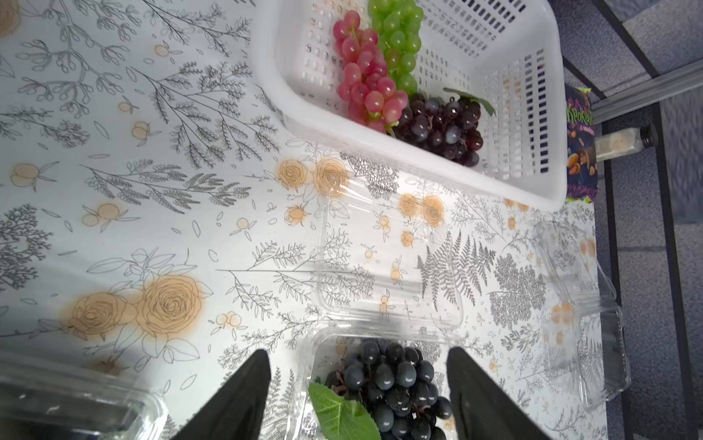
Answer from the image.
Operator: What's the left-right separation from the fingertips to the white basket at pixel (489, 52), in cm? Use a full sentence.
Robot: The lateral shift required before the jaws line up with the white basket at pixel (489, 52) is 19.9 centimetres to the right.
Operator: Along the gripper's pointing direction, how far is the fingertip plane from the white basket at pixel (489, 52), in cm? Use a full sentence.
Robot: Along where the gripper points, the separation between its tips and the white basket at pixel (489, 52) is 36.9 centimetres.
